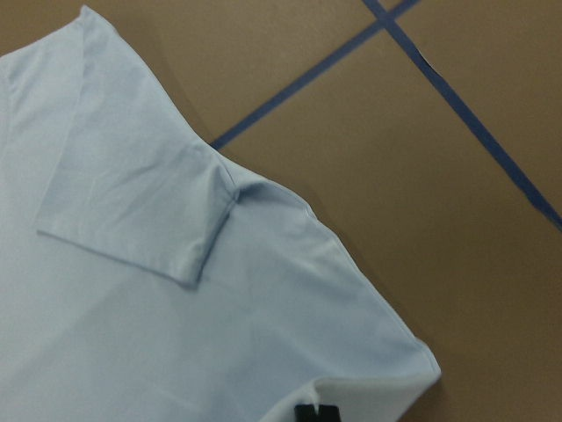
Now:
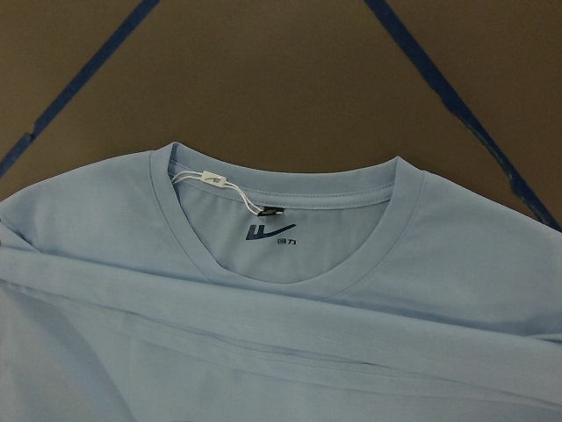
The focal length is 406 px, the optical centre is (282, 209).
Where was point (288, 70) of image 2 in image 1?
[391, 163]
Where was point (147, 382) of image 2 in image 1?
out of view
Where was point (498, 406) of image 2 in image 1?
out of view
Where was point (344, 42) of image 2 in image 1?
[441, 145]
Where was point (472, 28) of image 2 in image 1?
[549, 144]
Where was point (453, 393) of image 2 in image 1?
out of view
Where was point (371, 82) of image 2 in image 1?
[464, 178]
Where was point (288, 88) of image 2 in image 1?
[390, 177]
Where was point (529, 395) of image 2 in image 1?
out of view
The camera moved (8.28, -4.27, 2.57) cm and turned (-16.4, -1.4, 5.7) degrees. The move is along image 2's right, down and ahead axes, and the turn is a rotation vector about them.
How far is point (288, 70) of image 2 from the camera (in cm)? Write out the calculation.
Same point in image 1: (391, 163)
Lens distortion: small
Corrected for the turn = (391, 163) rotated by (16.4, 1.4, -5.7) degrees = (400, 25)
Parallax in x = 400 - 288 = 112 px
Pixels from centre = 400 - 282 = 118 px
Depth = (focal length * move right - pixels from centre * move ahead) / parallax = (406 * 8.28 - 118 * 2.57) / 112 = (3361.68 - 303.26) / 112 = 3058.42 / 112 = 27.3 cm
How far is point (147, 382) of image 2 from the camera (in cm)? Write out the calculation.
Same point in image 1: out of view, so can't triangulate
Depth by eye ≈ 33.7 cm
